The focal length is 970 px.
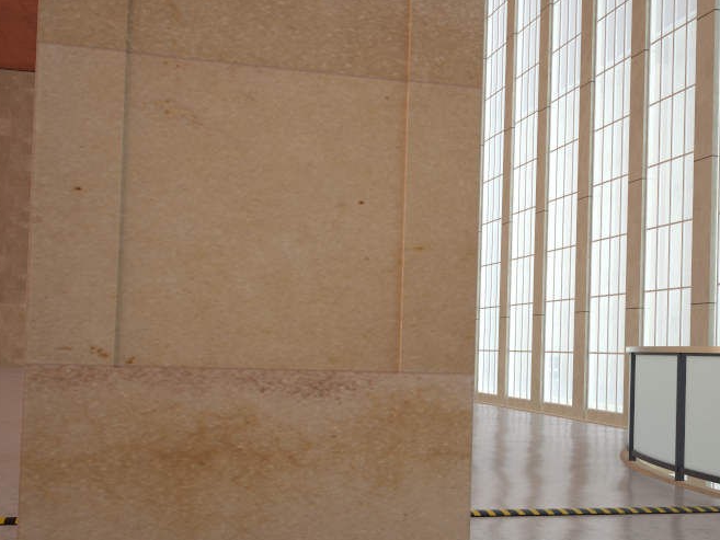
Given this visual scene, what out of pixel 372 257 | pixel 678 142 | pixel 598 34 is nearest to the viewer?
pixel 372 257

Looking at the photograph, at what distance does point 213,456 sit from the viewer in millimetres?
6447

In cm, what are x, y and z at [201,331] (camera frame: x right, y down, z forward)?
(-106, 41, 652)

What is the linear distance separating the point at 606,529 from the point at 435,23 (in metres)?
4.86

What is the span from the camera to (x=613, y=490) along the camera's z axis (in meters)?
11.4

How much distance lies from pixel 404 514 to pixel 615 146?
908 inches

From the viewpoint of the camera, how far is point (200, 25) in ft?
21.9

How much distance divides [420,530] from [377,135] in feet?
9.18

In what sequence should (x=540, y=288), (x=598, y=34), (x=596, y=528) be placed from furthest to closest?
(x=540, y=288), (x=598, y=34), (x=596, y=528)

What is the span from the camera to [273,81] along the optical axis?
22.2 ft

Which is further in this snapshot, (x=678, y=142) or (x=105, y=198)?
(x=678, y=142)

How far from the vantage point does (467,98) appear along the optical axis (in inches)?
276

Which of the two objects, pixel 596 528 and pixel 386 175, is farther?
pixel 596 528

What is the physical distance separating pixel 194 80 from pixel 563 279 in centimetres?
2553

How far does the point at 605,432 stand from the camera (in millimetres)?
20245

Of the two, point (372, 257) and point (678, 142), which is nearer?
point (372, 257)

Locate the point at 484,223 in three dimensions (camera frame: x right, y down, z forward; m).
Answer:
(4.97, -1.82, 38.48)

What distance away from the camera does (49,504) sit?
6204mm

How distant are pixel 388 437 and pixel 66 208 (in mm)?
2629

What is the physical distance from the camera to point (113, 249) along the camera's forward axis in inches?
252

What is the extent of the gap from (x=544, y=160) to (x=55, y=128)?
27.7 meters

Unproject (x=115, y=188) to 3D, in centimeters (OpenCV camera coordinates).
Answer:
(-159, -52, 644)

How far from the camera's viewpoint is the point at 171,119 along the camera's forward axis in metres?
6.58
